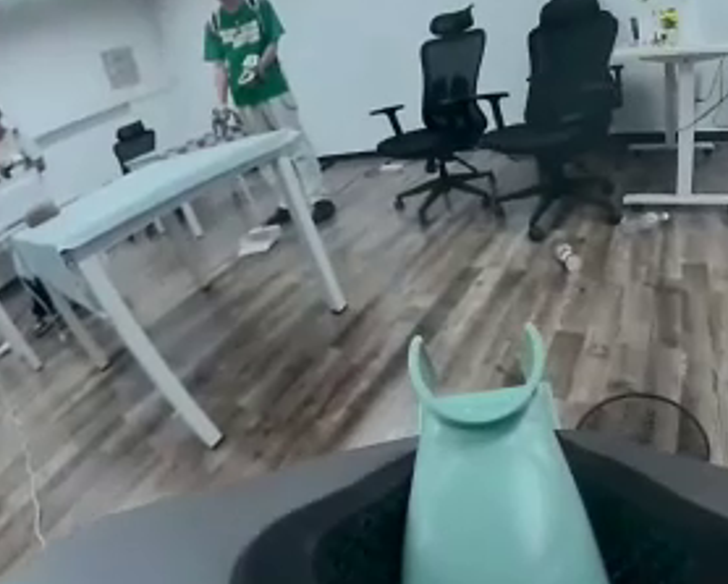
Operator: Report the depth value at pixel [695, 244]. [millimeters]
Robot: Its depth is about 1203 mm.
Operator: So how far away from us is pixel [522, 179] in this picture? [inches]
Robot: About 91 in.
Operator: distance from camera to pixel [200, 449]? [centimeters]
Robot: That's 133 cm.
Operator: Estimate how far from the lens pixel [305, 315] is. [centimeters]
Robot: Approximately 181 cm.
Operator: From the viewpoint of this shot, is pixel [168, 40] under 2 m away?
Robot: no
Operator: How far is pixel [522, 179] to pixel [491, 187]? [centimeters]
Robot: Just about 21 cm.
